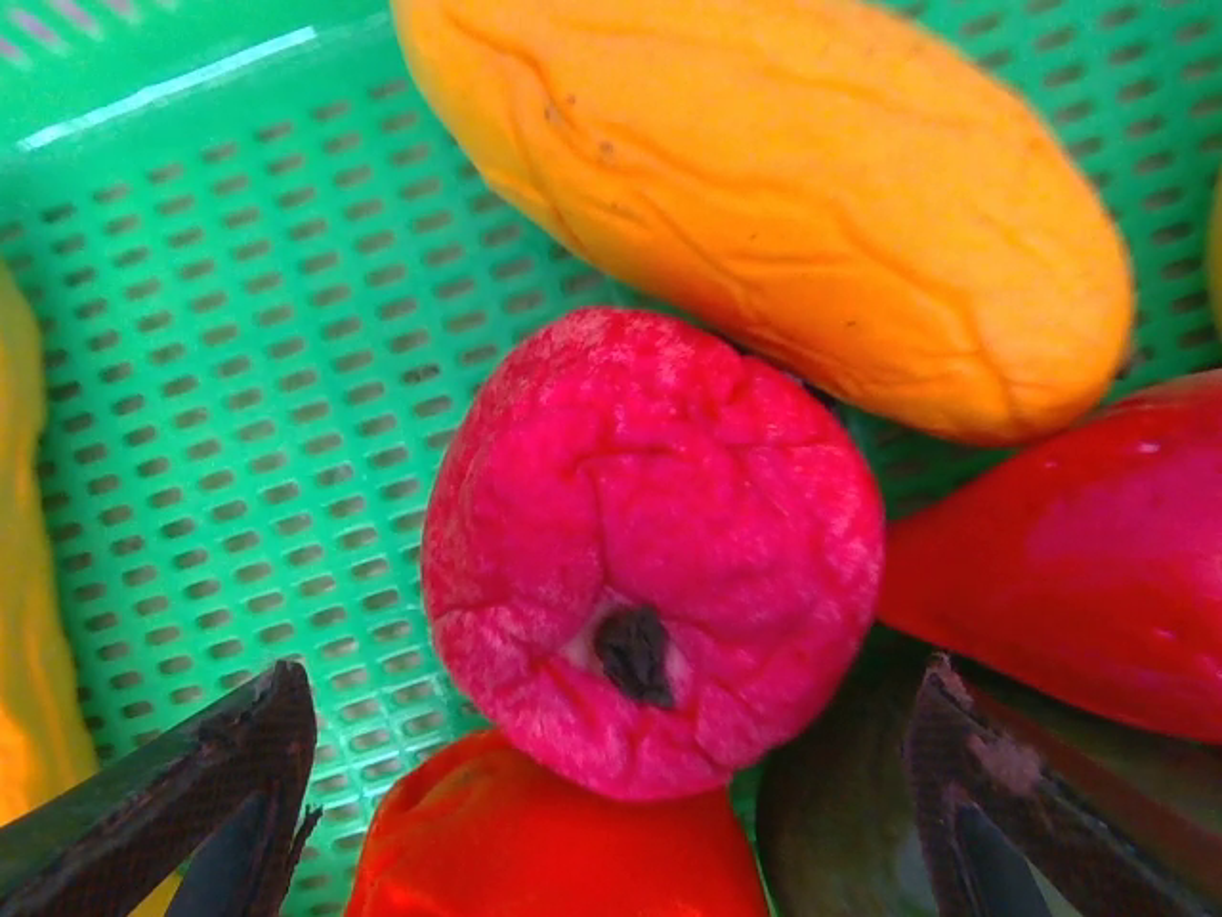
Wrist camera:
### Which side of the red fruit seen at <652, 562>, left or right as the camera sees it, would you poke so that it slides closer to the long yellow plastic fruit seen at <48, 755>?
right

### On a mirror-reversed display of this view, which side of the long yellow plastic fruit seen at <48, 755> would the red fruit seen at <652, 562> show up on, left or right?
left

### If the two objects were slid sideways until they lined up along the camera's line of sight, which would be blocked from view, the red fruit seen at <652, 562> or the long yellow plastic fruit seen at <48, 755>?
the long yellow plastic fruit

